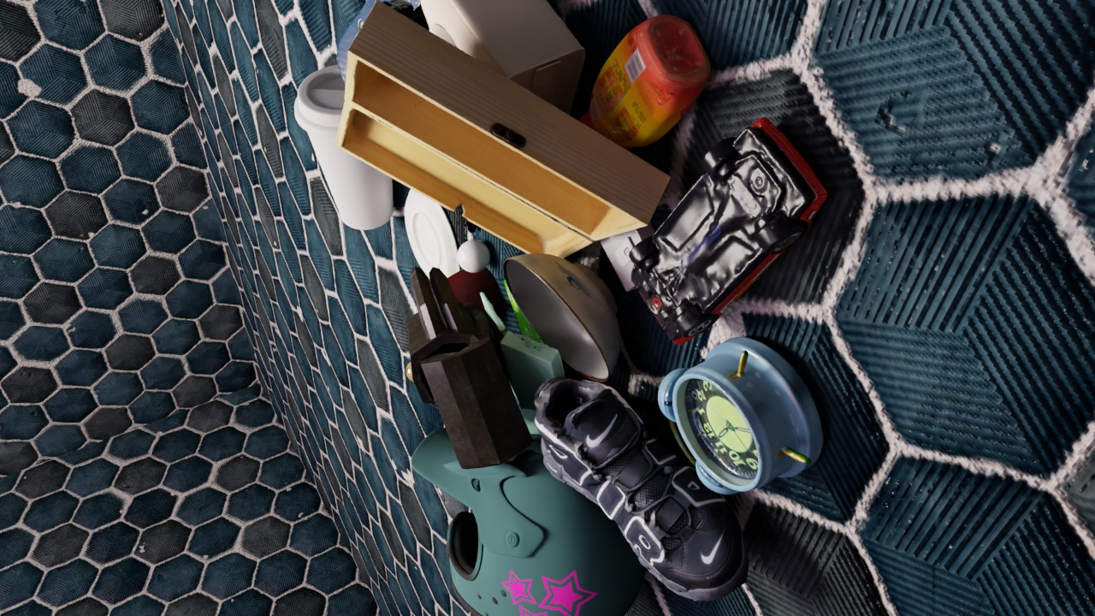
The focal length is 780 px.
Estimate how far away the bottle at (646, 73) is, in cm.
60.3
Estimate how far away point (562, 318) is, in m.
0.735
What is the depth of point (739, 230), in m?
0.546
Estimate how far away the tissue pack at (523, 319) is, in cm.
87.2
